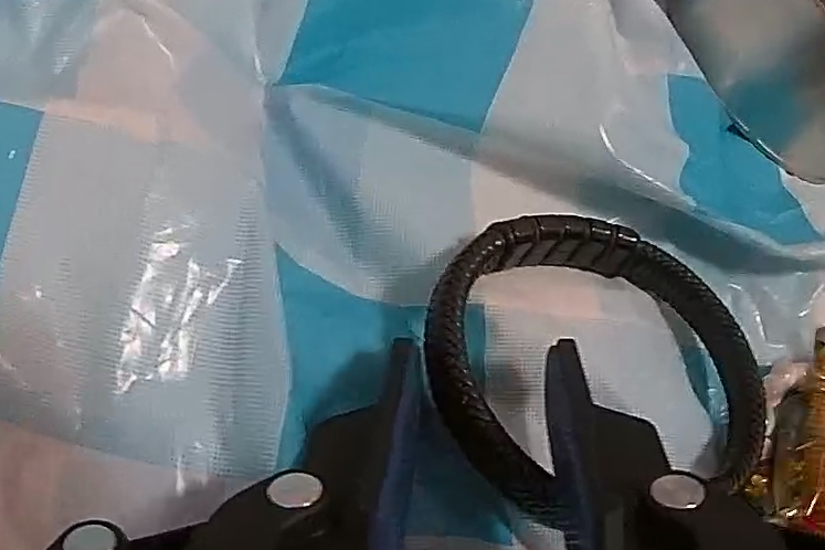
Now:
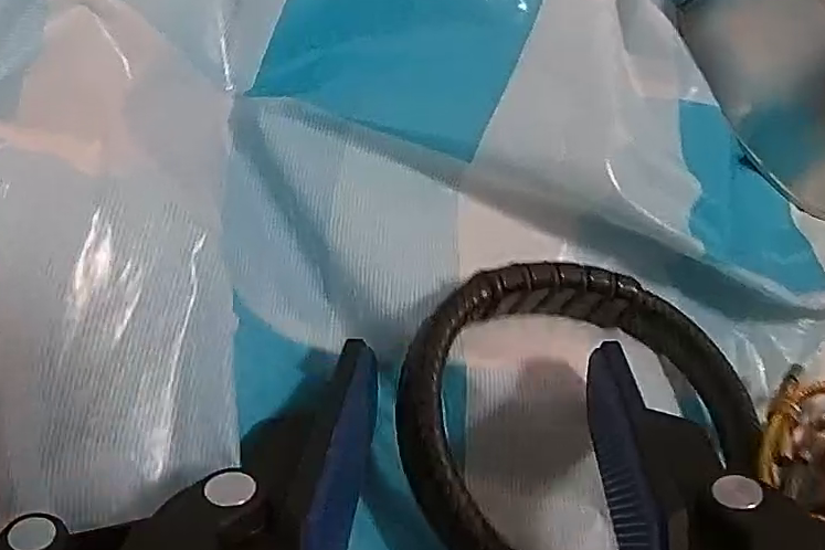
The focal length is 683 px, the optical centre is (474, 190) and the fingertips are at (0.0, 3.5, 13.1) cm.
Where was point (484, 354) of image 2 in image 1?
[501, 293]
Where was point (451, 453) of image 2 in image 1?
[474, 379]
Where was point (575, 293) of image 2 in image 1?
[580, 243]
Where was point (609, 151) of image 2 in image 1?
[604, 122]
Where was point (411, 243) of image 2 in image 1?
[431, 202]
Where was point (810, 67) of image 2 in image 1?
[791, 43]
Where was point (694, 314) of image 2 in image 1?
[691, 263]
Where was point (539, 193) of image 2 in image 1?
[542, 160]
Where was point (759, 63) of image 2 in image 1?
[742, 40]
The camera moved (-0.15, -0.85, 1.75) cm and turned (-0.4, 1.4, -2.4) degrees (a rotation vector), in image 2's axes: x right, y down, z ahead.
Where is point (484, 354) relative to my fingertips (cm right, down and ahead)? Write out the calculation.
Same point in image 1: (501, 293)
Lens distortion: small
Without the rotation = (501, 293) rotated by (0.4, -1.4, 2.4) degrees = (480, 289)
Parallax in y = 289 - 354 = -65 px
Pixels from centre = 289 - 190 = 99 px
Depth = (focal length · move down - pixels from centre · move ahead) / parallax = (683 · (-0.85) - 99 · 1.75) / (-65) = (-580.55 - 173.25) / (-65) = -753.8 / (-65) = 11.6 cm
Right of the camera = (x - centre x) · depth / focal length = (484 - 474) · 11.6 / 683 = 0.2 cm
Down from the camera = (y - centre y) · depth / focal length = (354 - 190) · 11.6 / 683 = 2.8 cm
Offset = (right, down, depth) - fingertips = (0.2, 2.8, 11.6) - (0.0, 3.5, 13.1) = (0.2, -0.7, -1.5) cm
Between the fingers? maybe
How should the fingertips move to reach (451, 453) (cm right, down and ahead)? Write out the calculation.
Same point in image 1: (474, 379)
Lens distortion: too large to triangulate
Depth by eye ≈ 11.1 cm
Right of the camera ≈ -0.4 cm
Down from the camera ≈ 4.5 cm
Offset = (right, down, depth) - fingertips = (-0.4, 4.5, 11.1) - (0.0, 3.5, 13.1) = (-0.4, 1.0, -2.0) cm
Between the fingers? yes
